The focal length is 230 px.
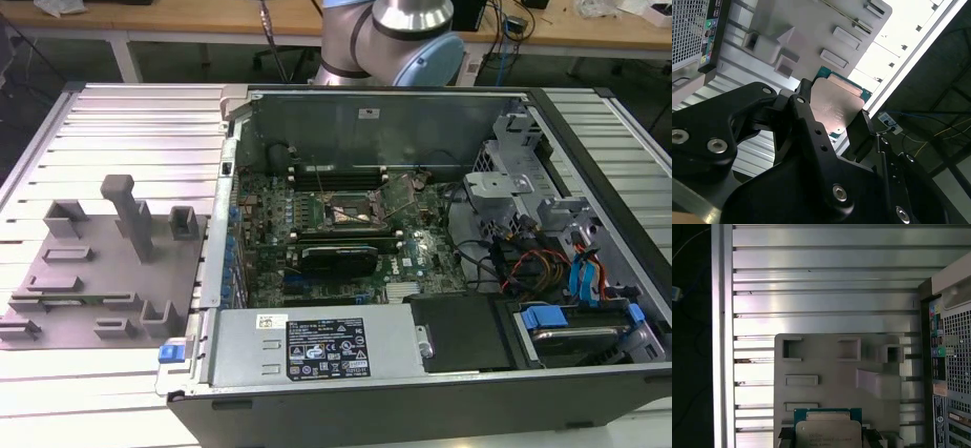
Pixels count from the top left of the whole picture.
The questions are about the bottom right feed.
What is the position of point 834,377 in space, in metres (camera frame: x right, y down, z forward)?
(0.021, 0.072, 0.395)

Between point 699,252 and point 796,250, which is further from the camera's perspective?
point 699,252

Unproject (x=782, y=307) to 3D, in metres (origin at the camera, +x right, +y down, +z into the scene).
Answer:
(-0.069, -0.049, 0.406)

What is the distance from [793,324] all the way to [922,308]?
225 mm

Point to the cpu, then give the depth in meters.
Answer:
(828, 447), 0.138 meters

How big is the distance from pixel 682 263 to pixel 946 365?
4.358 feet

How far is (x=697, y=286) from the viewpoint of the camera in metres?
1.20

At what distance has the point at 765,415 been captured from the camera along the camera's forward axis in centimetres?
38.9

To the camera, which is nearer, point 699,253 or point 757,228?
point 757,228

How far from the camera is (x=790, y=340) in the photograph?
1.291 ft

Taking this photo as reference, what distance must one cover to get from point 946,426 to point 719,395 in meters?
0.39

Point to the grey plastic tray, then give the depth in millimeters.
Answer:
[820, 360], 396 millimeters

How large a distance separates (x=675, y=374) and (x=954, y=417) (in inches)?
49.20

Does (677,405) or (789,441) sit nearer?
(789,441)

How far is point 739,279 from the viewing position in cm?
40.6

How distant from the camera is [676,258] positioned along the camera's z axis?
121.1cm

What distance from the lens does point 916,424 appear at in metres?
0.40

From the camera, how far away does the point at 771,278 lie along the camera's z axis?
0.41m

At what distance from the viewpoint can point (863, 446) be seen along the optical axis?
137 millimetres
